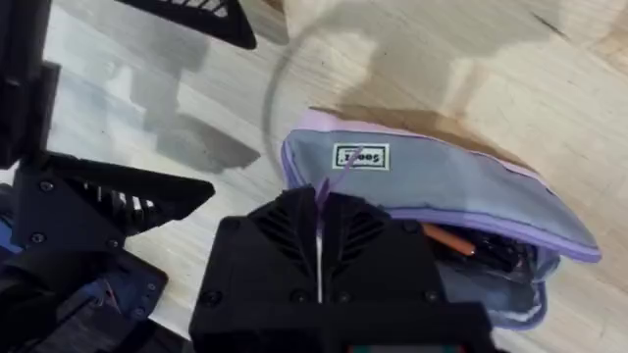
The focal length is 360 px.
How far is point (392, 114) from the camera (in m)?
0.292
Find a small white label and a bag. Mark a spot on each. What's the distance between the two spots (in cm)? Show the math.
Small white label: pixel (374, 158), depth ~ 24.7 cm
Bag: pixel (439, 184), depth ~ 23.1 cm
Offset across the image ~ 4.3 cm
Depth offset = 24.7 - 23.1 = 1.6 cm
Distance = sqrt(offset across the image**2 + depth offset**2) = sqrt(4.3**2 + 1.6**2) = 4.6 cm
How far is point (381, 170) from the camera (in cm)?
24.0
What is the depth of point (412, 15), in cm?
26.6
